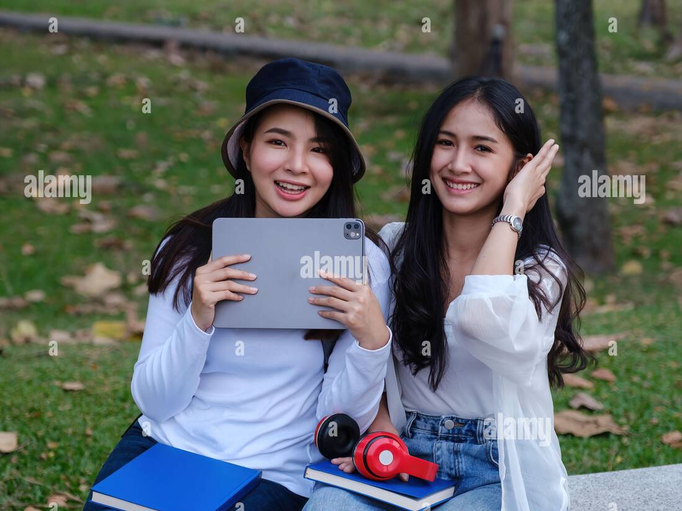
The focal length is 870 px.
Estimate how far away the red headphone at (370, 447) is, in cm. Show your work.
Opposite edges: (315, 429), (435, 478)
Physical size across the line of sight ≈ 34.0 cm
Size in pixels = √((435 − 315)² + (478 − 429)²) = 130 px
Depth = focal length × physical size ÷ size in pixels = 870 × 34.0 ÷ 130 = 227.5 cm
